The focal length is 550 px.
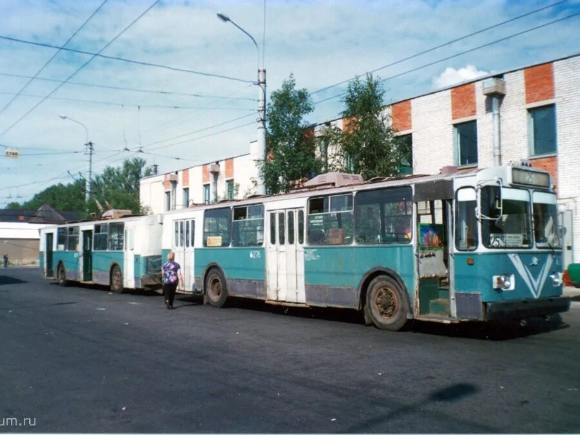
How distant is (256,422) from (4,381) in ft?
12.5

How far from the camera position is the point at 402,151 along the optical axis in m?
22.3

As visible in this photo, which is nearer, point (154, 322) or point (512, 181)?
point (512, 181)

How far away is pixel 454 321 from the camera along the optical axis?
9540 millimetres

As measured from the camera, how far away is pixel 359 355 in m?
8.48

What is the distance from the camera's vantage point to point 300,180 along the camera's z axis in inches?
918

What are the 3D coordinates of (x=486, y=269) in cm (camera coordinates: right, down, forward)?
(326, 86, 919)

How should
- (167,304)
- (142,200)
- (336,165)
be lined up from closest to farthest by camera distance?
1. (167,304)
2. (336,165)
3. (142,200)

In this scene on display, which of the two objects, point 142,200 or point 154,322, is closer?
point 154,322

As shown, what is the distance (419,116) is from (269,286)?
38.1 ft

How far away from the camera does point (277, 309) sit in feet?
51.3

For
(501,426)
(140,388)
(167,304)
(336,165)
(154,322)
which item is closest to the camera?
(501,426)

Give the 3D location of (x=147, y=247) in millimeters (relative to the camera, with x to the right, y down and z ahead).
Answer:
(-5277, 1122, 20302)

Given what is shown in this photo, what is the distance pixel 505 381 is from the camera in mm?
6772

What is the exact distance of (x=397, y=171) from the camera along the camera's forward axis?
69.1 feet

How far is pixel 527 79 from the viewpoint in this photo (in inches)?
752

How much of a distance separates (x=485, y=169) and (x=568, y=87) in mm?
10815

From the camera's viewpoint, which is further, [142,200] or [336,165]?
[142,200]

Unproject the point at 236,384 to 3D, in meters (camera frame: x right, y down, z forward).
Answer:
(-0.65, 2.04, 6.71)

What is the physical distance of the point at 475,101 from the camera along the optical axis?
20531mm

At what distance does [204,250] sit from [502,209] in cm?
961

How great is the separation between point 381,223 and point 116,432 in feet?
23.9

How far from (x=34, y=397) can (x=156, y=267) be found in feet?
46.6
